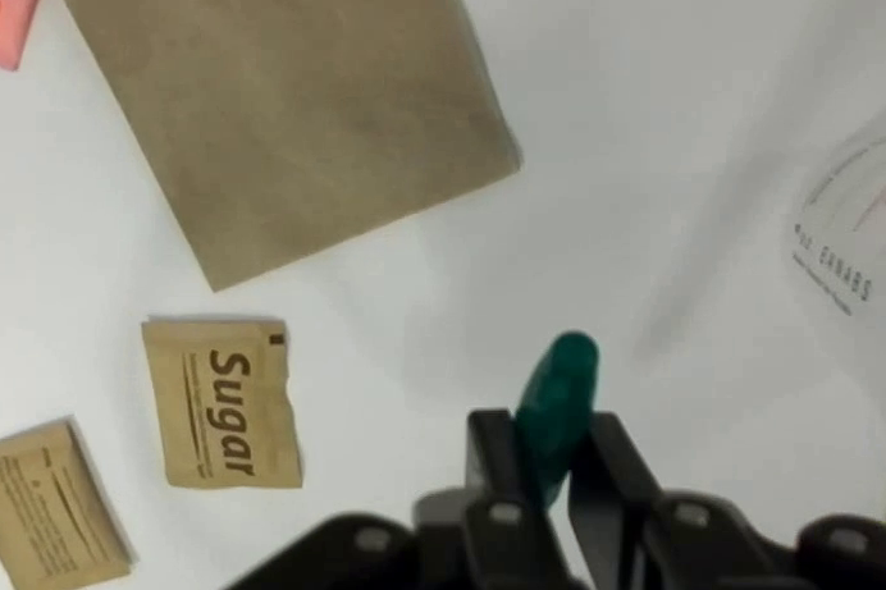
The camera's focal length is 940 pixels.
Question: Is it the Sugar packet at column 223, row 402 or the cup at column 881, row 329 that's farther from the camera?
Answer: The Sugar packet

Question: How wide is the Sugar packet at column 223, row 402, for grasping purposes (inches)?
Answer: 1.8in

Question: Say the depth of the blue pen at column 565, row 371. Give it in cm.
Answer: 16.0cm

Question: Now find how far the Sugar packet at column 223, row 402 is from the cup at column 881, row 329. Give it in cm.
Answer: 19.7cm

